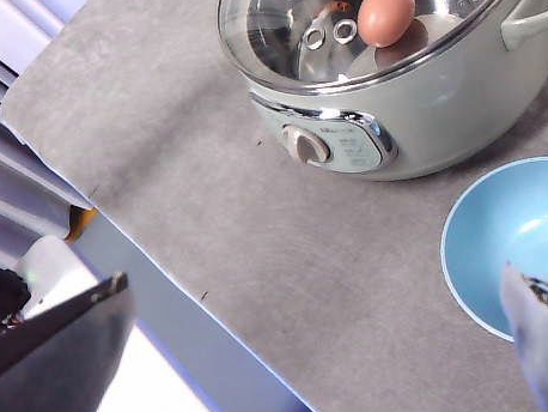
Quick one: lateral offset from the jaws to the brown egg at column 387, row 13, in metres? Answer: right: 0.051 m
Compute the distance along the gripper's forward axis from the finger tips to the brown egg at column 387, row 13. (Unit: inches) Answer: 12.8 in
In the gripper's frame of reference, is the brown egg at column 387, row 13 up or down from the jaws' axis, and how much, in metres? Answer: up: 0.044 m
